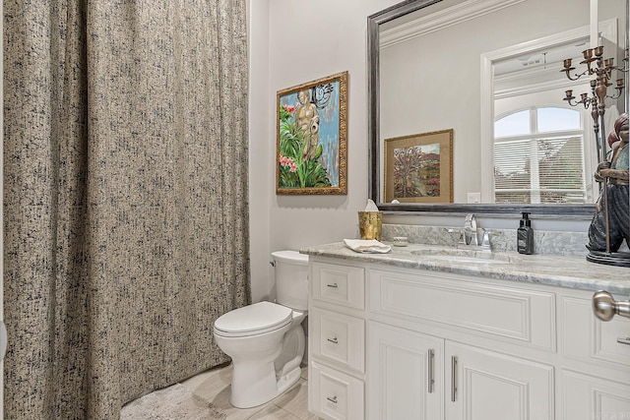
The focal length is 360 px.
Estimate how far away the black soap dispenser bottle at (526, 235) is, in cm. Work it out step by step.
Endpoints: (525, 211), (525, 254)
True span ≈ 18.2 cm
Apparent span = 254 − 211 = 43 px
Distance = focal length × true span ÷ apparent span = 360 × 18.2 ÷ 43 = 152.4 cm
